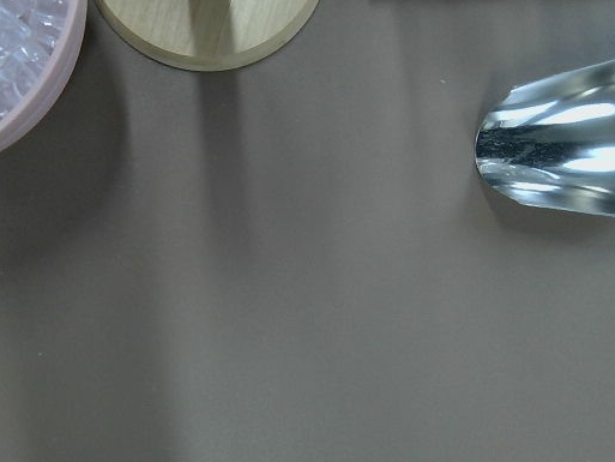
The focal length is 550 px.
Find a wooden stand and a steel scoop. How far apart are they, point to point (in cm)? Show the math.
Wooden stand: at (198, 9), depth ≈ 33.4 cm
Steel scoop: at (553, 145), depth ≈ 33.1 cm
Difference across the image ≈ 22.8 cm
Depth difference = 33.4 − 33.1 = 0.3 cm
Total distance = √(difference across the image² + depth difference²) = √(22.8² + 0.3²) = 22.8 cm
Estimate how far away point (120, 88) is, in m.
0.343
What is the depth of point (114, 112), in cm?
34.2
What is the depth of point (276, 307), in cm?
34.2
